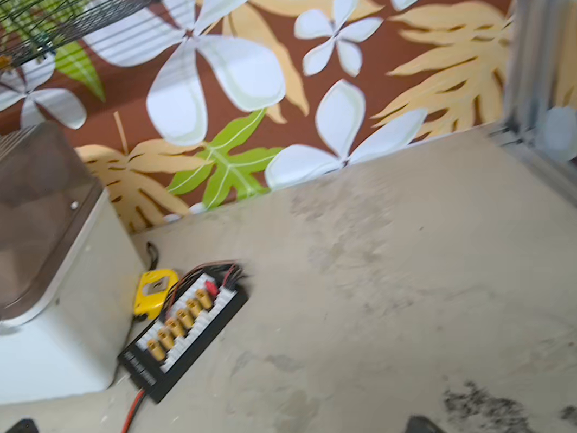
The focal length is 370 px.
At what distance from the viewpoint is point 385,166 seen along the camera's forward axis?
518 millimetres

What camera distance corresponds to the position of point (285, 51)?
0.469 meters

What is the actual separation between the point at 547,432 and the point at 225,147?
424mm

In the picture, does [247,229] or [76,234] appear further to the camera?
[247,229]

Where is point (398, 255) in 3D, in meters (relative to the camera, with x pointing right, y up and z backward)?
(0.106, -0.038, -0.399)

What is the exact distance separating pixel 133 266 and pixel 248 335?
0.170 metres

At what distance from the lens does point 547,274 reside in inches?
13.80

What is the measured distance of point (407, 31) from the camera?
0.481m

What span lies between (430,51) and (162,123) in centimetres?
35.0

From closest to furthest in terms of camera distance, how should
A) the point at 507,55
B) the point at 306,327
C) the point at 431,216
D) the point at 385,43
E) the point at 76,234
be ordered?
1. the point at 76,234
2. the point at 306,327
3. the point at 431,216
4. the point at 385,43
5. the point at 507,55

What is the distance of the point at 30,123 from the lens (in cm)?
46.1

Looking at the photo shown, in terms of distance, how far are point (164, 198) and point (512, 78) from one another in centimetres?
48.8

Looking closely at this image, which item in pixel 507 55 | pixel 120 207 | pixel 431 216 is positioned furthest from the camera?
pixel 120 207

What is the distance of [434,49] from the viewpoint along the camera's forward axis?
0.499m

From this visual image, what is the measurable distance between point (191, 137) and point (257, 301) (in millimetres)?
245

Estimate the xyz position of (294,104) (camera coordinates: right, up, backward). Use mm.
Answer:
(3, 138, -506)

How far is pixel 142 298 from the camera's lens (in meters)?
0.402

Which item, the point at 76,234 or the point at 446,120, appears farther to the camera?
the point at 446,120

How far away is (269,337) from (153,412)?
0.127 metres

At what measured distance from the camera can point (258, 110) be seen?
19.77 inches

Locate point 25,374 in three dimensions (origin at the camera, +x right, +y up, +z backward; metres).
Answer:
(-0.253, -0.143, -0.307)

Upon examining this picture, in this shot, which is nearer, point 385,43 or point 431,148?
point 385,43

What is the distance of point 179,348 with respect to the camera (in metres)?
0.346
